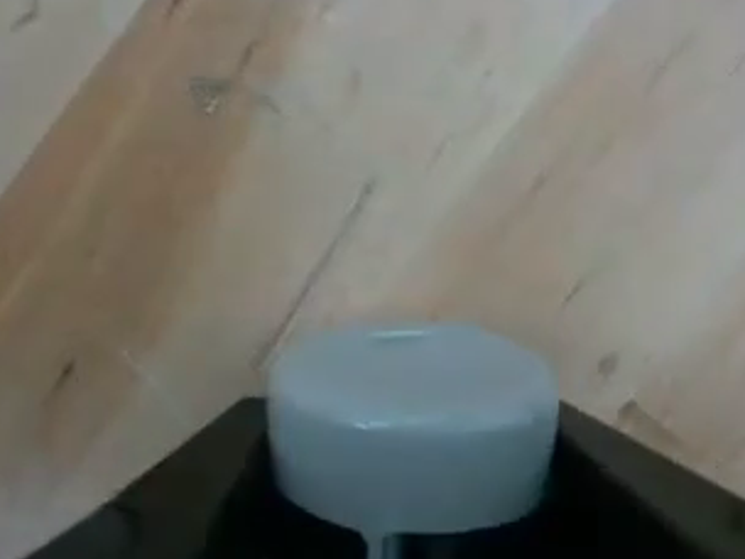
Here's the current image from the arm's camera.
Say the depth of the white cap. Answer: 83mm.
Could you tell me whether the white cap would fit into a gap 10mm wide? Answer: No.
